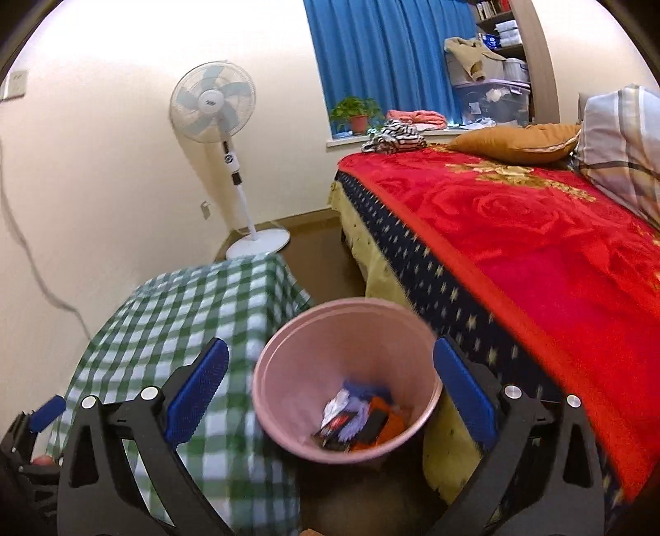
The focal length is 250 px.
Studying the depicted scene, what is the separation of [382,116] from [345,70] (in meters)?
0.56

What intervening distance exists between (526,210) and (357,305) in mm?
307

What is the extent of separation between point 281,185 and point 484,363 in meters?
1.55

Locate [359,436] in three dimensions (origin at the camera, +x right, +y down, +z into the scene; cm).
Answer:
(5.1, 28.2, 36.2)

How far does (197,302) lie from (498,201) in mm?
598

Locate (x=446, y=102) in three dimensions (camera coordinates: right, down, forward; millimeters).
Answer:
(1097, -1581, 1803)

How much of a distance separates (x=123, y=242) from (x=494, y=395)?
2.929 feet

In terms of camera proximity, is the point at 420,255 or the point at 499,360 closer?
the point at 499,360

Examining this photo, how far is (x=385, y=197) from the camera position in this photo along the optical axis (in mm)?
460

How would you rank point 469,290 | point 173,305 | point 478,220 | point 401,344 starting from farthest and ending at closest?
1. point 173,305
2. point 401,344
3. point 478,220
4. point 469,290

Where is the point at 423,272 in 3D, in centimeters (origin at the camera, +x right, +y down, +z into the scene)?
(11.8, 0.2, 30.4)

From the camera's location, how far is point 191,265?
1.05m

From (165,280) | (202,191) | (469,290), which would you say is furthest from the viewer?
(202,191)

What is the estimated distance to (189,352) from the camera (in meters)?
0.36

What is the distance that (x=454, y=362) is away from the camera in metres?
0.09

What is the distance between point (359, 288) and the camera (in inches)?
40.83

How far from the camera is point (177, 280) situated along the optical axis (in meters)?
0.58

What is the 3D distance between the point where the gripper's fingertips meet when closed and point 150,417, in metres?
0.10

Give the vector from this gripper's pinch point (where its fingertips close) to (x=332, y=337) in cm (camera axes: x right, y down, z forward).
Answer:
(0.3, 7.6, 29.0)

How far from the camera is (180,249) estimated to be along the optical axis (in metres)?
0.97

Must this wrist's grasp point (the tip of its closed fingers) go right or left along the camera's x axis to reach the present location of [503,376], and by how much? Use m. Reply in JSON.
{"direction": "right", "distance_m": 0.137}

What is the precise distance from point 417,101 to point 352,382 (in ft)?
7.59

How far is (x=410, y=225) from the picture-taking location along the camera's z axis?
1.133 ft

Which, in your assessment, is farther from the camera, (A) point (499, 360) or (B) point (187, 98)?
(B) point (187, 98)

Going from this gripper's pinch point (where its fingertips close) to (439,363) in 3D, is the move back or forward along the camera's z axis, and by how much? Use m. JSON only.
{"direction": "back", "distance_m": 0.029}

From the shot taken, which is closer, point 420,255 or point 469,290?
point 469,290

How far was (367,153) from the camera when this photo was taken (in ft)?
3.01
